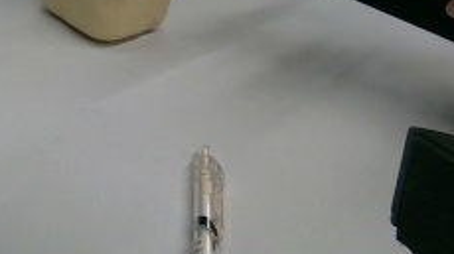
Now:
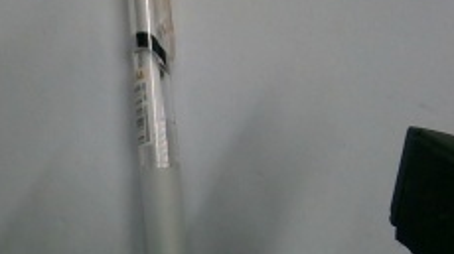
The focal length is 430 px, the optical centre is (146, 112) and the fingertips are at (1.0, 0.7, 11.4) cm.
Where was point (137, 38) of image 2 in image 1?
[198, 219]
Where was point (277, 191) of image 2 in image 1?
out of view
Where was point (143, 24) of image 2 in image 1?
[203, 212]
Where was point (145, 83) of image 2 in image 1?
[202, 247]
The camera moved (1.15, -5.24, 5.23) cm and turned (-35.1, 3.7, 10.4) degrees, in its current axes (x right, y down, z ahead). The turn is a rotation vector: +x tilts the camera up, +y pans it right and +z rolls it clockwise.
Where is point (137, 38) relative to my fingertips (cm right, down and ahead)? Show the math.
Match in image 1: (198, 219)
Lens distortion: small
Corrected for the turn = (198, 219) rotated by (35.1, -3.7, -10.4) degrees = (165, -62)
Shift in y = -62 - 38 = -100 px
Pixels from centre = -62 - 112 = -174 px
Depth = (focal length * move down - pixels from centre * move ahead) / shift = (430 * (-5.24) - (-174) * 5.23) / (-100) = (-2253.2 - (-910.02)) / (-100) = -1343.18 / (-100) = 13.4 cm
Right of the camera = (x - centre x) * depth / focal length = (137 - 146) * 13.4 / 430 = -0.3 cm
Down from the camera = (y - centre y) * depth / focal length = (38 - 112) * 13.4 / 430 = -2.3 cm
From the fingertips = (right, down, depth) - fingertips = (-0.3, -2.3, 13.4) - (1.0, 0.7, 11.4) = (-1.3, -3.0, 2.0) cm
If I closed now, would that point be between the fingertips? no
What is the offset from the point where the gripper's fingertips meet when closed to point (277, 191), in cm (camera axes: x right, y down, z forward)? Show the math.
Match in image 1: out of view, so can't triangulate
Estimated depth ≈ 13.7 cm
Right of the camera = (x - centre x) * depth / focal length = (277 - 146) * 13.7 / 430 = 4.2 cm
Down from the camera = (y - centre y) * depth / focal length = (191 - 112) * 13.7 / 430 = 2.5 cm
From the fingertips = (right, down, depth) - fingertips = (4.2, 2.5, 13.7) - (1.0, 0.7, 11.4) = (3.2, 1.8, 2.3) cm
If I closed now, would that point be between the fingertips? no
